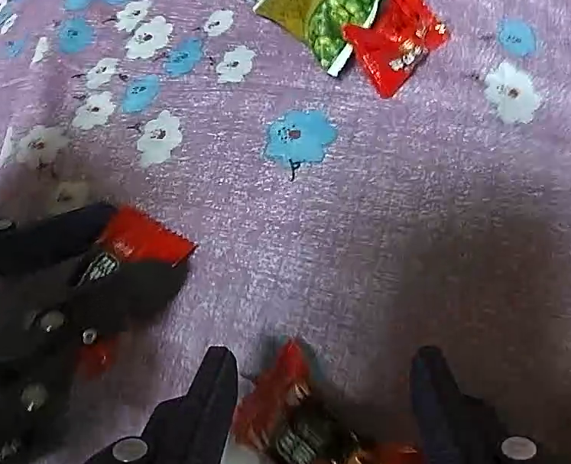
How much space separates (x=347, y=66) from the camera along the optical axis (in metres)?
0.18

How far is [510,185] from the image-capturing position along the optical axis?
14.5cm

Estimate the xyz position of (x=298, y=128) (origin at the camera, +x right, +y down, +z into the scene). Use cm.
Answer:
(0.5, -4.0, 17.7)

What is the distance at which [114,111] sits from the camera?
0.21 m

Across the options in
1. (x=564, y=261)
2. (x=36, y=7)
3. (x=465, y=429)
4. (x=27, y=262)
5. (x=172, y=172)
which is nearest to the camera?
(x=465, y=429)

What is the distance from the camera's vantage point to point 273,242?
0.16 meters

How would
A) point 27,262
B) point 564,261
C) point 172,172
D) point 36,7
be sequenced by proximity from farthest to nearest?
1. point 36,7
2. point 172,172
3. point 27,262
4. point 564,261

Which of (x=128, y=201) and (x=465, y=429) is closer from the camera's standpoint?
(x=465, y=429)

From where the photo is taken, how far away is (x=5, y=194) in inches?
7.66

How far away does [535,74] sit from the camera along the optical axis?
0.511 feet

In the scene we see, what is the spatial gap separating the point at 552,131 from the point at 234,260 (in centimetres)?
12.4

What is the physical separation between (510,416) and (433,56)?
0.448 feet

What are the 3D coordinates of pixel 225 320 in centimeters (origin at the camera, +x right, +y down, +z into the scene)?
(-2.1, 3.1, 16.0)

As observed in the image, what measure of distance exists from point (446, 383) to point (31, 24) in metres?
0.34

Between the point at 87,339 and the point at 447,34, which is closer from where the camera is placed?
the point at 87,339

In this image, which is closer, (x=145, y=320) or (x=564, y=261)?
(x=564, y=261)

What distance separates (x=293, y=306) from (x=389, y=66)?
0.09 meters

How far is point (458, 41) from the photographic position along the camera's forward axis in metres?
0.17

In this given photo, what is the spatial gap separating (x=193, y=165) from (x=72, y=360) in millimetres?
94

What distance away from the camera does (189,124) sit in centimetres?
19.5

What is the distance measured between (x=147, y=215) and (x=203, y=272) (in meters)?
0.04

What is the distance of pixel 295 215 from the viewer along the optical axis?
0.17 m

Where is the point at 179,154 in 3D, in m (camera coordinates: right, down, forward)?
(-0.045, -0.032, 0.191)
